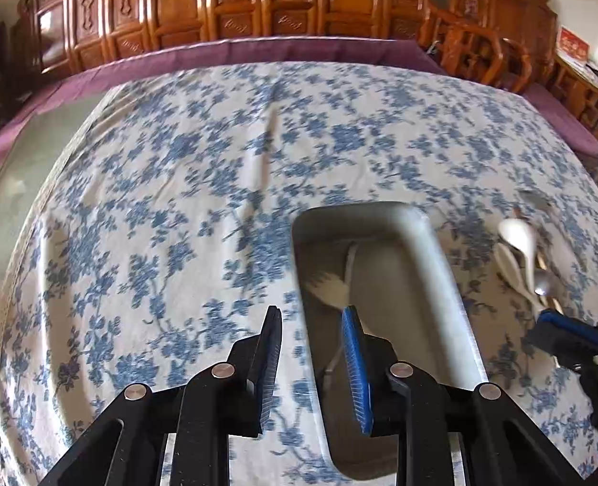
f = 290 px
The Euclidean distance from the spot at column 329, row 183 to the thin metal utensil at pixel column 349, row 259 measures 0.104m.
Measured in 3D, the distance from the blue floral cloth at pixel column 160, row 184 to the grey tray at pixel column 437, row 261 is 0.316m.
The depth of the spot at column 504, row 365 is 0.212m.
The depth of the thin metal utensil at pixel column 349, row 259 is 0.271m.
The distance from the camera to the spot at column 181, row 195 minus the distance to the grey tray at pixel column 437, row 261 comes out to 0.095m.
